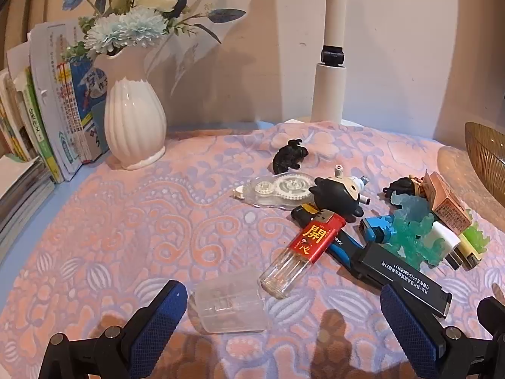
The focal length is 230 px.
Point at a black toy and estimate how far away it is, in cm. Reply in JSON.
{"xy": [290, 155], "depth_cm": 25.2}
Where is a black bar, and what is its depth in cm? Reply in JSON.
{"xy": [401, 274], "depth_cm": 13.9}
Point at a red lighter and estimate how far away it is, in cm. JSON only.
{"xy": [303, 252], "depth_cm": 15.9}
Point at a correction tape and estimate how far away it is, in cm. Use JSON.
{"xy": [272, 190], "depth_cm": 21.5}
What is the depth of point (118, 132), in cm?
22.6
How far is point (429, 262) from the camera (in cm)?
15.6
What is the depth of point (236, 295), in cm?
14.7
